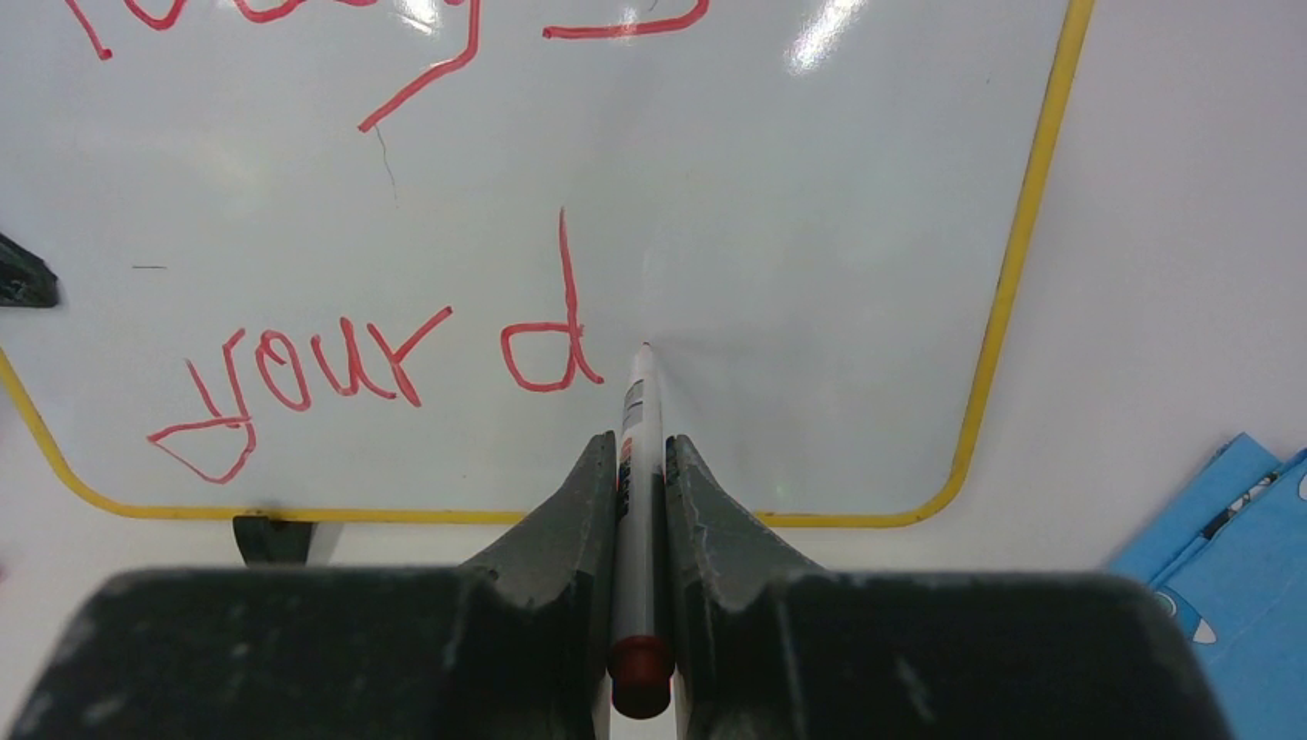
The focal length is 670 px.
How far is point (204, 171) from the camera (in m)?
0.212
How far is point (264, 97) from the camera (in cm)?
20.0
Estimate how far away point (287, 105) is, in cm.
20.1
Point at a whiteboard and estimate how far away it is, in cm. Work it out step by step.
Pixel: (834, 232)
Edges: (50, 263), (1021, 263)
Apparent size = 1021 - 50 = 971 px
Real size ≈ 33.0 cm
Depth = focal length × real size / apparent size = 670 × 33.0 / 971 = 22.8 cm
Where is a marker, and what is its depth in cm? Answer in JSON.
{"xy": [634, 409], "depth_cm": 17.3}
